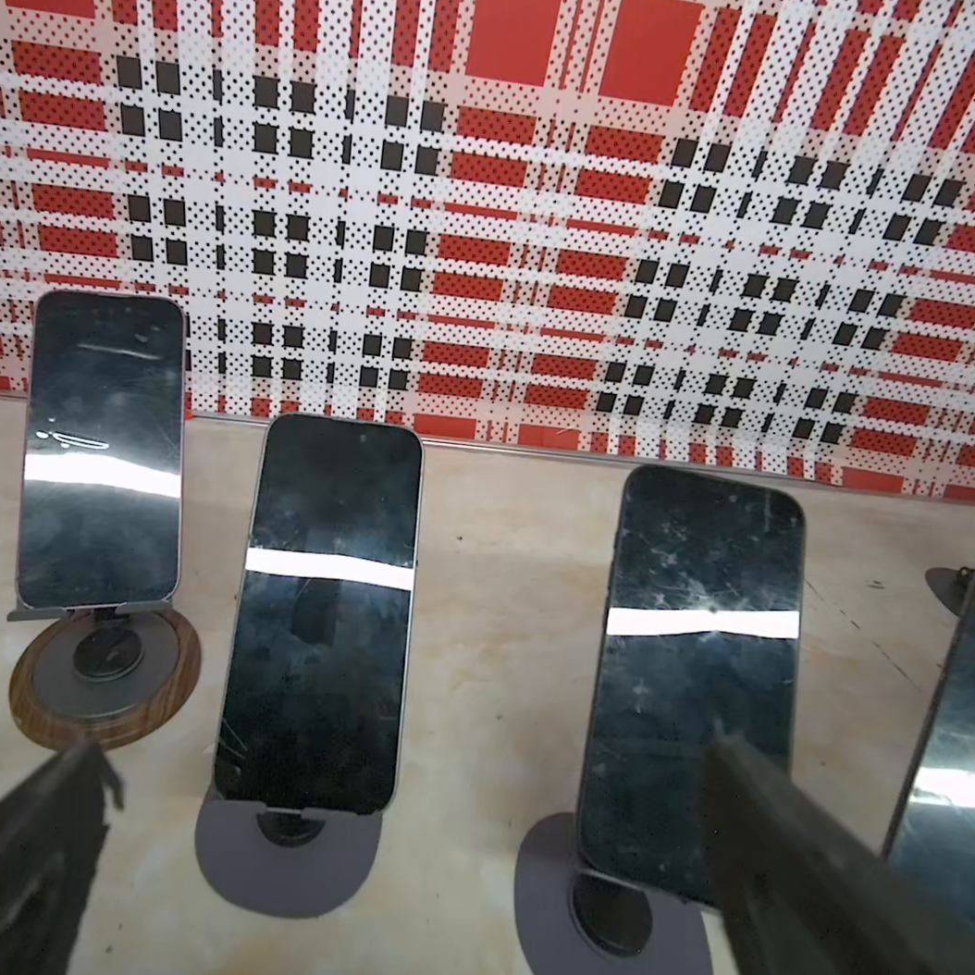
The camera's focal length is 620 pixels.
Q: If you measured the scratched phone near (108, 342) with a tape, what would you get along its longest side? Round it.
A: Approx. 14 cm.
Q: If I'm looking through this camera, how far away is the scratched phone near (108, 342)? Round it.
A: Approx. 32 cm.
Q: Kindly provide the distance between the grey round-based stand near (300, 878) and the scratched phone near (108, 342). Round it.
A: Approx. 25 cm.
